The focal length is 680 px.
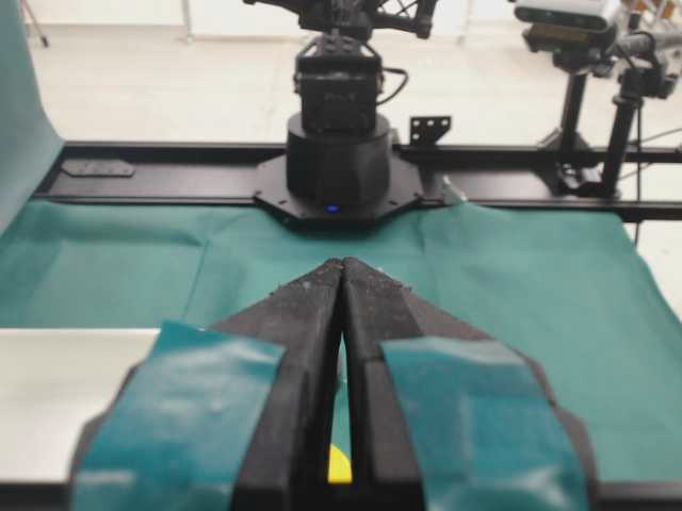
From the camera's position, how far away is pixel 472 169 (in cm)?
91.8

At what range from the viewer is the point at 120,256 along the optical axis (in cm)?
72.1

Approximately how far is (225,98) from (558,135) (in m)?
2.436

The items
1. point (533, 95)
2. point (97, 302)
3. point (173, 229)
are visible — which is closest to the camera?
point (97, 302)

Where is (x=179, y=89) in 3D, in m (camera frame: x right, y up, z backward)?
(-0.728, 0.784, -3.290)

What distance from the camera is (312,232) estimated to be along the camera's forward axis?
756 mm

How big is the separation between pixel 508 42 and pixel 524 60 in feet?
1.260

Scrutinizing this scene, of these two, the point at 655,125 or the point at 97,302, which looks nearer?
the point at 97,302

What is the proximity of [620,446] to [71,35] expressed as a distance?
4.368 metres

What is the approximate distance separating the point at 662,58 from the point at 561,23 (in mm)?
183

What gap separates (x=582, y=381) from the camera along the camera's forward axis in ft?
1.825

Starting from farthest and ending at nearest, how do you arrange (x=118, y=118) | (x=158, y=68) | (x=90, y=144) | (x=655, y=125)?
(x=158, y=68), (x=118, y=118), (x=655, y=125), (x=90, y=144)

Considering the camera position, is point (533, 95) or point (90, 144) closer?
point (90, 144)

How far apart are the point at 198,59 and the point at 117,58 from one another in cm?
45.6

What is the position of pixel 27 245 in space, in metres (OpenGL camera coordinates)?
(-0.331, 0.006, -0.740)

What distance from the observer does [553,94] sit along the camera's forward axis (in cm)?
328.0

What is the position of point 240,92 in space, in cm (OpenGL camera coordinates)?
(-42.9, 76.5, -325.5)

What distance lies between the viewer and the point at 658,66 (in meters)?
0.760

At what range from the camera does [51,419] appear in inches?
20.13

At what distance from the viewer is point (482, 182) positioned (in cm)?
88.4

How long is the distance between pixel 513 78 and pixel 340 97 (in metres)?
2.984

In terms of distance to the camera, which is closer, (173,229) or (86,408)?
(86,408)

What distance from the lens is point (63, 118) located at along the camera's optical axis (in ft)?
9.674
